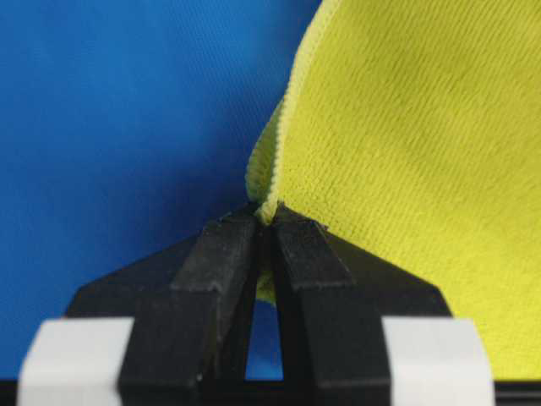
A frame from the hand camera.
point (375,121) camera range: 16 centimetres
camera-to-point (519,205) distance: 16 centimetres
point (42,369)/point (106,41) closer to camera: point (42,369)
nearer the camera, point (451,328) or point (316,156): point (451,328)
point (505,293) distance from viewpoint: 16 centimetres
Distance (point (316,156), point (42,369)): 11 centimetres
